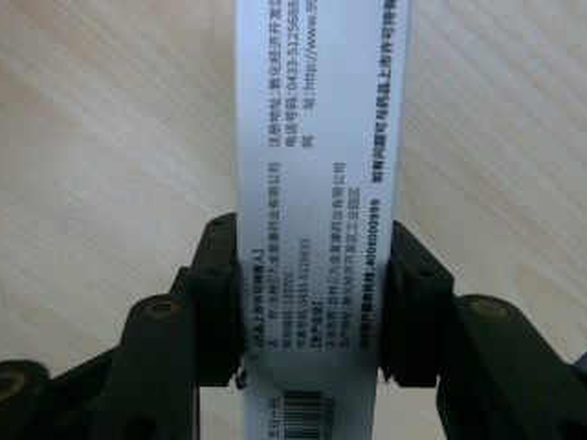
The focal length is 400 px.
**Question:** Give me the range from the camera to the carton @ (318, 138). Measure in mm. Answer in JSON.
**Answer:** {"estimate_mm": 76}

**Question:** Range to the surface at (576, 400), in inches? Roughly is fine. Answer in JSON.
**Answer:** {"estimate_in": 2}

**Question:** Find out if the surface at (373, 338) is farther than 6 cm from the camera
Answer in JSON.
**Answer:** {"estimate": true}

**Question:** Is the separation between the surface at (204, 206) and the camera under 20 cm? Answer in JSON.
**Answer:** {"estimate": true}

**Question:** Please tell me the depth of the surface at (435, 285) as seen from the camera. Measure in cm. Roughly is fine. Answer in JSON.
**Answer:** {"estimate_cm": 8}

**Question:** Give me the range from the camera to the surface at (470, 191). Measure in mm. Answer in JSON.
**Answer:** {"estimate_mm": 171}

